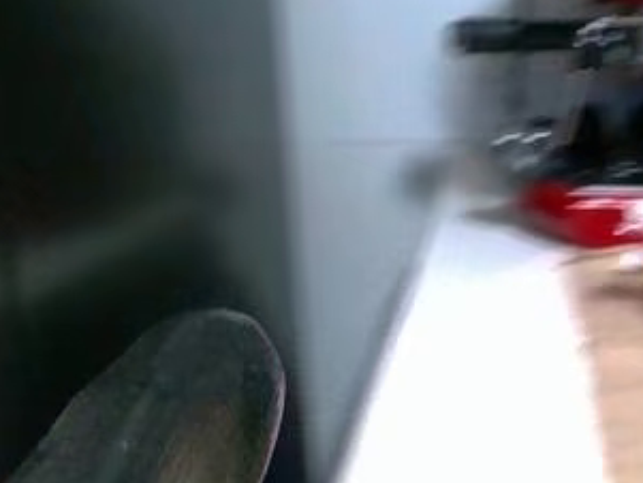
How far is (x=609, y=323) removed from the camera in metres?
0.452

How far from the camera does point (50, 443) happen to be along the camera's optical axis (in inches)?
2.86

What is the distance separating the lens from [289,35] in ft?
2.732

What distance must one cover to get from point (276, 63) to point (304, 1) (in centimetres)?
7.2

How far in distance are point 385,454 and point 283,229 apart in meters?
0.490

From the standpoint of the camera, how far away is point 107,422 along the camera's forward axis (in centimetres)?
7.3

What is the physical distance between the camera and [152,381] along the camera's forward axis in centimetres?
7.9

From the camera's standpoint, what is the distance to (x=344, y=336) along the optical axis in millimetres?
905

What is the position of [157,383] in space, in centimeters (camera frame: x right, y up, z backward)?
(-1.4, -1.2, -7.8)

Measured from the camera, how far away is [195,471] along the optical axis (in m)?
0.078

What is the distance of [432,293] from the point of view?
0.514 meters

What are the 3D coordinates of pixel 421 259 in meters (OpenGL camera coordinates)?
(0.068, -0.013, -0.585)

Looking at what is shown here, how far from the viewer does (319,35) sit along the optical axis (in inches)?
32.68

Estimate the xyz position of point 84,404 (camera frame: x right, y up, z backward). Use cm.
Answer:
(-1.9, -1.4, -7.6)
